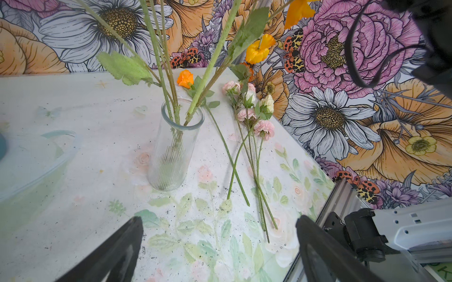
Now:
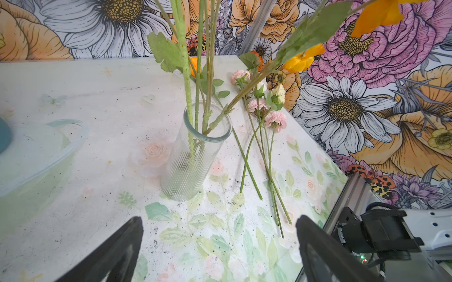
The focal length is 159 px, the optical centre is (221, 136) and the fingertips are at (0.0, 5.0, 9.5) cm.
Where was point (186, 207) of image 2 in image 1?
[175, 213]
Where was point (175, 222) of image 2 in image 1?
[163, 229]
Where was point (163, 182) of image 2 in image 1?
[153, 189]
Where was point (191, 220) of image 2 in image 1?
[179, 226]
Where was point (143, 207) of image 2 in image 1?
[132, 214]
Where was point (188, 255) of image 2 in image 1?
[175, 260]
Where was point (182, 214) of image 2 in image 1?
[170, 221]
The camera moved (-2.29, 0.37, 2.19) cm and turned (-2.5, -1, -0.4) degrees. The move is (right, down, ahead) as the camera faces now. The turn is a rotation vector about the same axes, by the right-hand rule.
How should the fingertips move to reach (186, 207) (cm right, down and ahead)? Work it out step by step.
In image 1: (175, 213)
Lens distortion: small
With the camera's turn undone = (175, 213) rotated by (2.5, 1, 0.4) degrees = (178, 204)
Disparity in x = 178 - 186 = -8 px, too small to triangulate
Estimated depth ≈ 32.9 cm
Right of the camera ≈ -7.1 cm
Down from the camera ≈ 13.7 cm
From the fingertips = (right, down, depth) - fingertips = (-7.1, 13.7, 32.9) - (0.0, 5.0, 9.5) = (-7.1, 8.7, 23.4) cm
Between the fingers? no
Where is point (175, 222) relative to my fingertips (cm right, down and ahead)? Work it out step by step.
In image 1: (163, 229)
Lens distortion: small
With the camera's turn undone = (163, 229) rotated by (2.5, 1, 0.4) degrees = (167, 219)
Disparity in x = 167 - 175 = -8 px, too small to triangulate
Estimated depth ≈ 30.6 cm
Right of the camera ≈ -8.8 cm
Down from the camera ≈ 15.6 cm
From the fingertips = (right, down, depth) - fingertips = (-8.8, 15.6, 30.6) - (0.0, 5.0, 9.5) = (-8.8, 10.6, 21.1) cm
Between the fingers? no
